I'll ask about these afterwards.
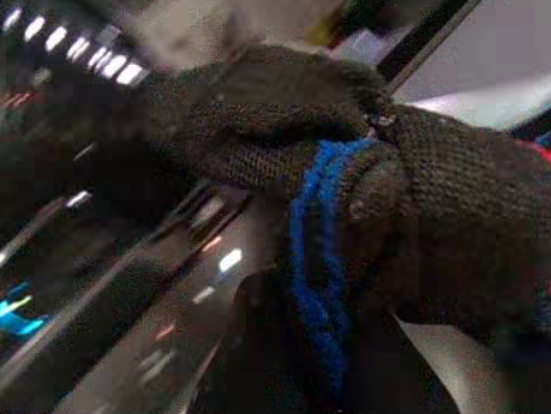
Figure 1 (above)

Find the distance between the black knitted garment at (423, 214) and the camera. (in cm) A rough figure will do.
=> Depth: 7 centimetres.
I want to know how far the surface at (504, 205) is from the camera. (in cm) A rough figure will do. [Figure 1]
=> 7 centimetres or so.
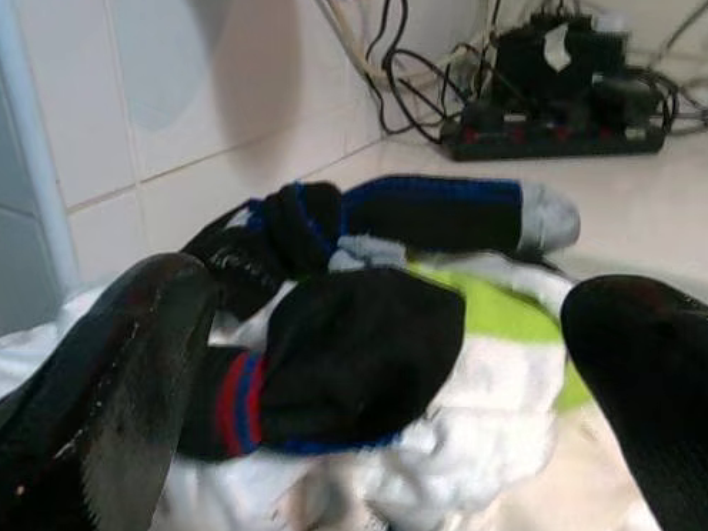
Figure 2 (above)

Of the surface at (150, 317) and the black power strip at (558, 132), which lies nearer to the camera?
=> The surface at (150, 317) is closest.
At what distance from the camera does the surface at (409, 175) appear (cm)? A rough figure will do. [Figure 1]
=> Depth: 7 centimetres.
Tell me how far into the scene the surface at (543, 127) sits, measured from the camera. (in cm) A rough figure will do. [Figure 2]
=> Approximately 66 centimetres.
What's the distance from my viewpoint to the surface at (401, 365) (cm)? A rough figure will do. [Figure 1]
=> Estimated at 6 centimetres.
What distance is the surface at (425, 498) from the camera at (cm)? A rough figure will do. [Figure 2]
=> Somewhere near 21 centimetres.
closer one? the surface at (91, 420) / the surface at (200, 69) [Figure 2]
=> The surface at (91, 420), I think.
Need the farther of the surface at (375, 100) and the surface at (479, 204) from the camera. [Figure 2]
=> That's the surface at (375, 100).
